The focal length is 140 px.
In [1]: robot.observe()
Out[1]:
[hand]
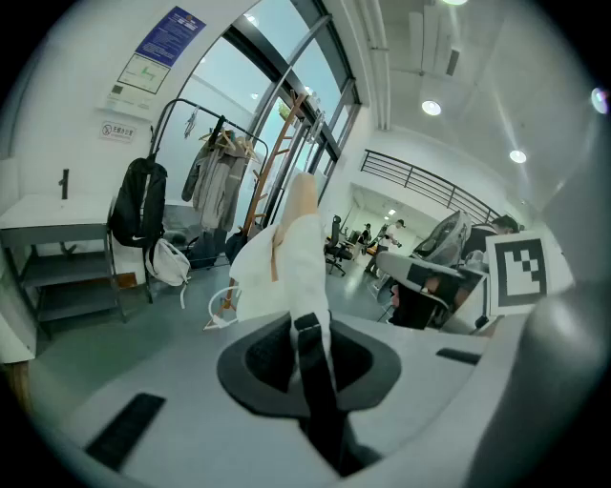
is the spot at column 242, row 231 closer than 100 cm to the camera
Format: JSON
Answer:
{"result": true}
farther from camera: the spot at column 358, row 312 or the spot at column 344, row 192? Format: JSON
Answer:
{"result": "spot at column 344, row 192"}
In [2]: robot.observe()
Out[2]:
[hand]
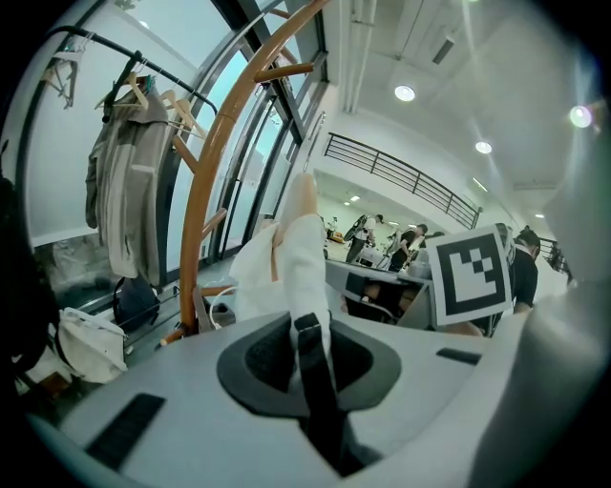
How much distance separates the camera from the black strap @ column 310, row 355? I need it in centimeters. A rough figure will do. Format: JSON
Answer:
{"result_cm": 7}
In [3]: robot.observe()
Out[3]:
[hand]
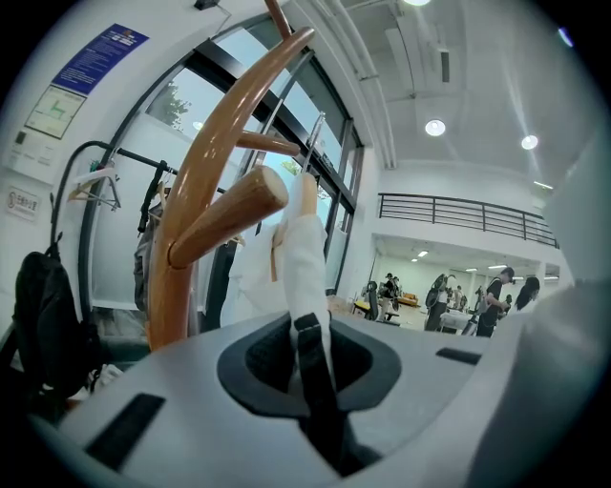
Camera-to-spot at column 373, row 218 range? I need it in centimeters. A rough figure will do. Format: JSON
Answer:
{"result_cm": 393}
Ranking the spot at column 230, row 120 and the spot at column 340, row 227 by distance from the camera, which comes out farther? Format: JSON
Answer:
{"result": "spot at column 340, row 227"}
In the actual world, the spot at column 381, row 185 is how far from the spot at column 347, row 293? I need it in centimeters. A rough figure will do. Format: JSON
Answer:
{"result_cm": 353}
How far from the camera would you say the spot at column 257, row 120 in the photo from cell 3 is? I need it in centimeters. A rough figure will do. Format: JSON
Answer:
{"result_cm": 109}
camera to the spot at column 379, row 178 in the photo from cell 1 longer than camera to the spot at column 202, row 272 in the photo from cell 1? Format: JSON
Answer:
{"result": true}
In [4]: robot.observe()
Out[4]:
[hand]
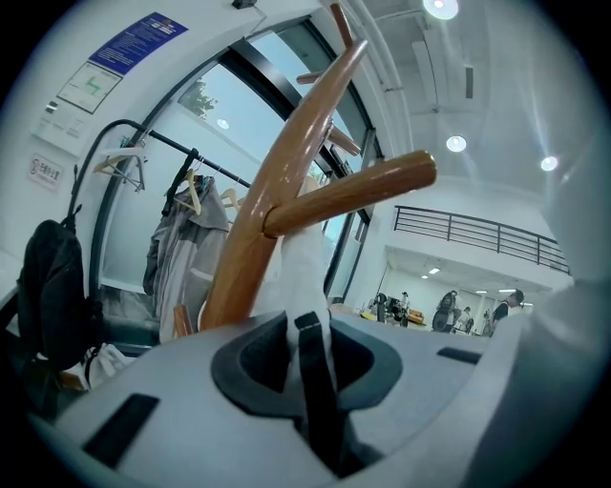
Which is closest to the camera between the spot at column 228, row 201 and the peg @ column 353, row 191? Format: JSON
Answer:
{"result": "peg @ column 353, row 191"}
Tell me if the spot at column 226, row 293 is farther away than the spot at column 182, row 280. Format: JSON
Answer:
{"result": false}
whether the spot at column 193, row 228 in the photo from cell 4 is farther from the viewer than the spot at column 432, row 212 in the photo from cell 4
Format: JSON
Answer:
{"result": false}
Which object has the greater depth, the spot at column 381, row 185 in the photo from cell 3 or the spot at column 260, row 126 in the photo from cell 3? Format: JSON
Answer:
{"result": "spot at column 381, row 185 in the photo from cell 3"}
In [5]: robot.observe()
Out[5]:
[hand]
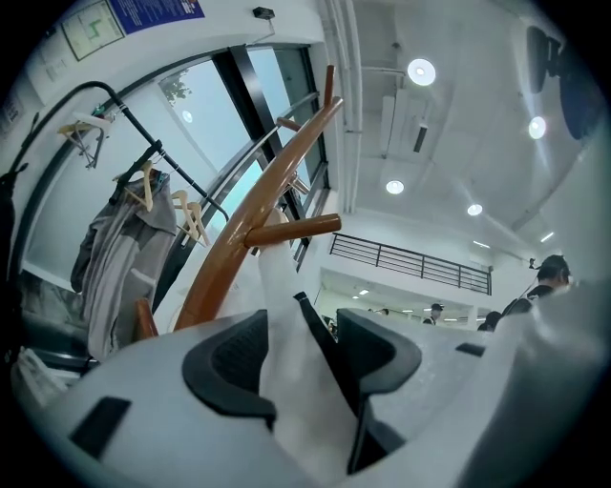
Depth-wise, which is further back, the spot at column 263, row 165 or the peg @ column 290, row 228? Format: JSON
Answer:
{"result": "spot at column 263, row 165"}
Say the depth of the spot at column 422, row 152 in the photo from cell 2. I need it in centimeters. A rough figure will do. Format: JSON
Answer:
{"result_cm": 348}
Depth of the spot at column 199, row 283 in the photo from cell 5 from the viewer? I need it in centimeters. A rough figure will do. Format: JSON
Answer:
{"result_cm": 11}
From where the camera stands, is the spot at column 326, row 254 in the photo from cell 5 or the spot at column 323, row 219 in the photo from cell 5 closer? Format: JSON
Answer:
{"result": "spot at column 323, row 219 in the photo from cell 5"}
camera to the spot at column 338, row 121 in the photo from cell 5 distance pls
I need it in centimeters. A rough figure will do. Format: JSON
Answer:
{"result_cm": 247}
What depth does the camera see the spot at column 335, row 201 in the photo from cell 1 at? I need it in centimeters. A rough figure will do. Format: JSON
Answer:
{"result_cm": 405}
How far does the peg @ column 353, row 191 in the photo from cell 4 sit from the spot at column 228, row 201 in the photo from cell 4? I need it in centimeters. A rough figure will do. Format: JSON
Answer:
{"result_cm": 74}
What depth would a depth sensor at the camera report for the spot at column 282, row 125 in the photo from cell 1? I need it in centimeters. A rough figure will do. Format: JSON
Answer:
{"result_cm": 170}
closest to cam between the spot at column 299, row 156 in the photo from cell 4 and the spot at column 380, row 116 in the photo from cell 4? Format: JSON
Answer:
{"result": "spot at column 299, row 156 in the photo from cell 4"}
